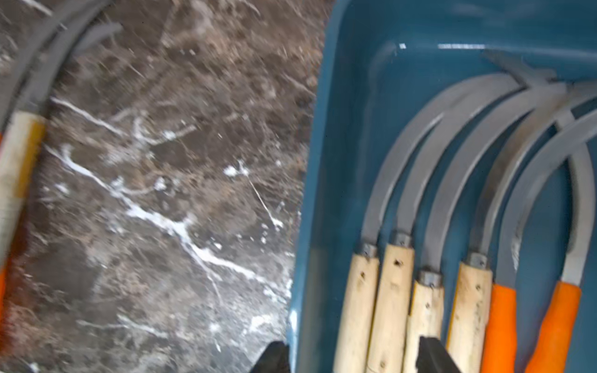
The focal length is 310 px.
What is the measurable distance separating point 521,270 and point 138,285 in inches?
11.90

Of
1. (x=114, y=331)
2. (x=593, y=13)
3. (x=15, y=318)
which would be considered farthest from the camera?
(x=15, y=318)

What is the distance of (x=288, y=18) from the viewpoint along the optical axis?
269 millimetres

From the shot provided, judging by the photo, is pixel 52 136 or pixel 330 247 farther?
pixel 52 136

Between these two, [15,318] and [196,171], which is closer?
[196,171]

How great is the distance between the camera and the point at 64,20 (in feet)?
1.09

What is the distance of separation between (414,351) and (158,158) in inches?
9.82

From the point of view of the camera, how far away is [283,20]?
271 mm

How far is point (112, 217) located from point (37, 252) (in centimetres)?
7.6

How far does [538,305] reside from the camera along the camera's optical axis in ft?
0.64

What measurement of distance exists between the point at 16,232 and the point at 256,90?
0.25 m

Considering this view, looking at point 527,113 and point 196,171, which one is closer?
point 527,113

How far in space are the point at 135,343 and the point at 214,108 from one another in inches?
7.59

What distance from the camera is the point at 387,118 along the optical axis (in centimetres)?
23.4

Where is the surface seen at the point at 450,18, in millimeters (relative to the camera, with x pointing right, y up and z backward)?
(108, 111, -203)

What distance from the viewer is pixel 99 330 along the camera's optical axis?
0.30m

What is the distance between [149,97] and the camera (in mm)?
301

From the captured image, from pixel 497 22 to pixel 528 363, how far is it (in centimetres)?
22.2

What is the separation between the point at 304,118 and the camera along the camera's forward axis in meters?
0.26

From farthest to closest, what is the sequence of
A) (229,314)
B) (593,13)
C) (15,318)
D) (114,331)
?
(15,318), (114,331), (229,314), (593,13)

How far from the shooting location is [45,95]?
0.33 metres

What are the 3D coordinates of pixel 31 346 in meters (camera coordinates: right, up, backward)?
(-0.223, -0.127, -0.318)

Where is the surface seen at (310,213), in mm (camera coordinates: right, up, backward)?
(8, -14, -177)
